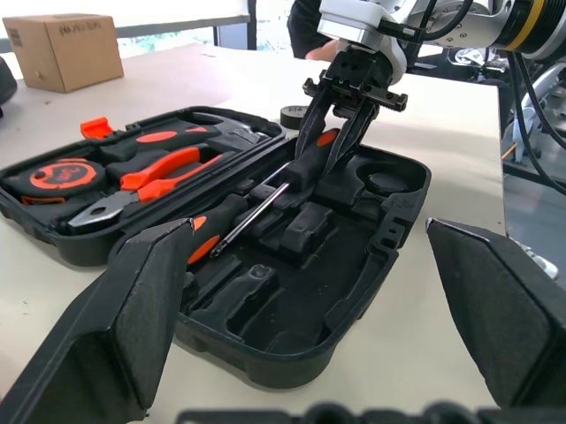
> distance camera the screwdriver at (301, 174)
Report lengths in cm. No need to be exact.
27 cm
> Give the depth of the surface at (105, 153) relative to the camera. Report lengths in cm. No need to be exact.
29 cm
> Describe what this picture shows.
A robot arm's gripper reaches into an open black tool case on a pale table, with another gripper's dark jaws in the foreground.
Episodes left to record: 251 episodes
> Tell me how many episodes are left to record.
There are 251 episodes left to record.
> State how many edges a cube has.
A cube has 12 edges.
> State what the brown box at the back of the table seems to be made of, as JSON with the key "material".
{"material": "cardboard"}
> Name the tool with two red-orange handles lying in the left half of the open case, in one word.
Pliers
